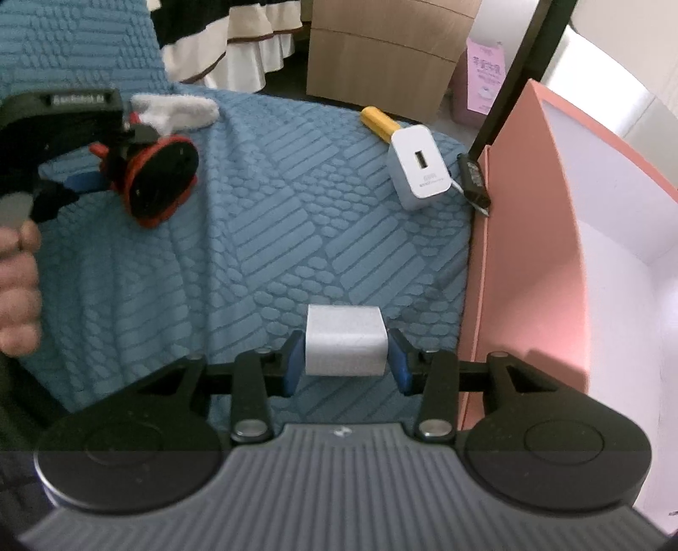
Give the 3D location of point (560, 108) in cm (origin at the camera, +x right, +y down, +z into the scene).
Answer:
(18.2, -13.5, 19.6)

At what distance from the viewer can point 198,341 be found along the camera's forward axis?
0.20 metres

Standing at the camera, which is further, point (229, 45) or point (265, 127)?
point (229, 45)

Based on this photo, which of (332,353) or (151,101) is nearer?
(332,353)

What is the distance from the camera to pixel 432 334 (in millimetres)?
222

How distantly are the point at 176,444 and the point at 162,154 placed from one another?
0.699ft

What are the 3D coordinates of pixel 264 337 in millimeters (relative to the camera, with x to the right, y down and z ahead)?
(-56, 47, 206)

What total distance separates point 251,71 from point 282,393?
2.240ft

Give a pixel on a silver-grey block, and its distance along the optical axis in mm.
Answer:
(344, 341), 127 mm

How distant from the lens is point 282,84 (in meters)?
0.89

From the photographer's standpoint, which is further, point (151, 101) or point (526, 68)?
point (151, 101)

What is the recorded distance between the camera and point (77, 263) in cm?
20.1

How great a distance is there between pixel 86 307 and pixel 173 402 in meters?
0.21

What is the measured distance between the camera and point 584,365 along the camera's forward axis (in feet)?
0.28

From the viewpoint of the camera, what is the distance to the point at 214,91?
1.030ft

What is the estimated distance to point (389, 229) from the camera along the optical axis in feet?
0.84

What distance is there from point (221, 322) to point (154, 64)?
0.31 metres

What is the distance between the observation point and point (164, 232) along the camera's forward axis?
9.03 inches
